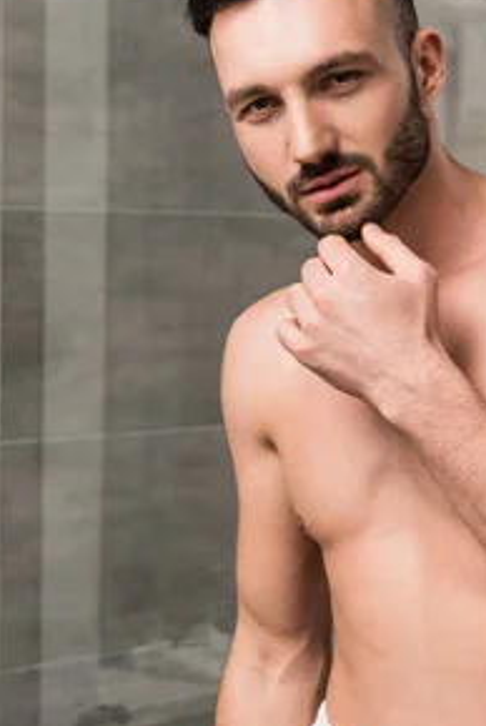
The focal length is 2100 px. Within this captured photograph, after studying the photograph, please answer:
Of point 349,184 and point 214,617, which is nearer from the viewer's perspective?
point 349,184

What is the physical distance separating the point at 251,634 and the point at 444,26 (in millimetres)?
645

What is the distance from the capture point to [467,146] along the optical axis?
6.53 feet

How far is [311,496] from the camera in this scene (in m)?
1.59

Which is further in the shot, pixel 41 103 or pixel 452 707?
pixel 41 103

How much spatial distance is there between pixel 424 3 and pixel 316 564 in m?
0.61

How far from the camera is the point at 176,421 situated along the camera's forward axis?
2.09 metres

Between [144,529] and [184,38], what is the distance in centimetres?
49

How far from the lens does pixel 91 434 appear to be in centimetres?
211

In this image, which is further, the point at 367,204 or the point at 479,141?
the point at 479,141

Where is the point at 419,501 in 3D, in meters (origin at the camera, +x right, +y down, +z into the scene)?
(0.13, 0.10, 1.52)

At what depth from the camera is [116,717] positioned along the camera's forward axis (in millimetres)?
2123

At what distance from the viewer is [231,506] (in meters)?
2.09

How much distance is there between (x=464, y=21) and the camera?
199 cm

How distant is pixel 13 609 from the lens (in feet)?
7.06

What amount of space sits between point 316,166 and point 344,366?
0.47 ft

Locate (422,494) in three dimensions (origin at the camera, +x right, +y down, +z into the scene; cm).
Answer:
(13, 10, 152)

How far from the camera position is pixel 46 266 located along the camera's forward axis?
6.93 ft

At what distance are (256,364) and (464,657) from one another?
30 centimetres

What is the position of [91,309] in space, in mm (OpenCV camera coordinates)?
(-151, -54, 2098)

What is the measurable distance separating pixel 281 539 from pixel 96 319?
0.52 m
